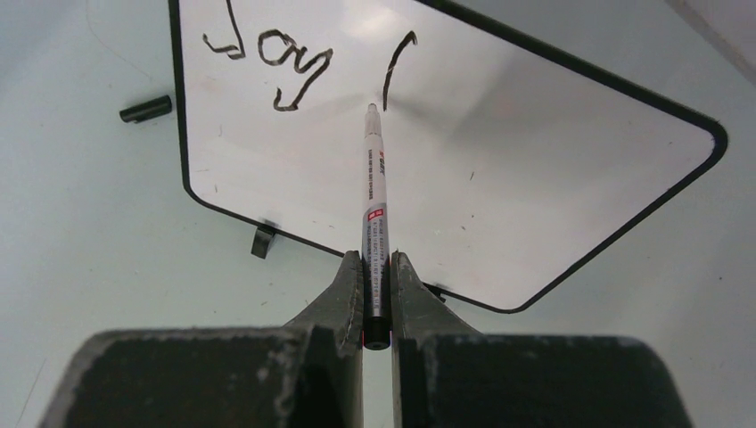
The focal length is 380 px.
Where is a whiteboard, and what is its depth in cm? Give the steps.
Position in the image: (539, 152)
Edge pixels: (174, 50), (642, 217)
Size in pixels = √((642 - 174)² + (217 - 50)²) = 497 px
Real size ≈ 30.7 cm
Depth = focal length · real size / size in pixels = 380 · 30.7 / 497 = 23.5 cm
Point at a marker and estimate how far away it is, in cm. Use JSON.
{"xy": [373, 174], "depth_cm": 16.9}
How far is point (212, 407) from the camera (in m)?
0.031
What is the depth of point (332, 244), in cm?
32.3
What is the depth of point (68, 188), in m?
0.323
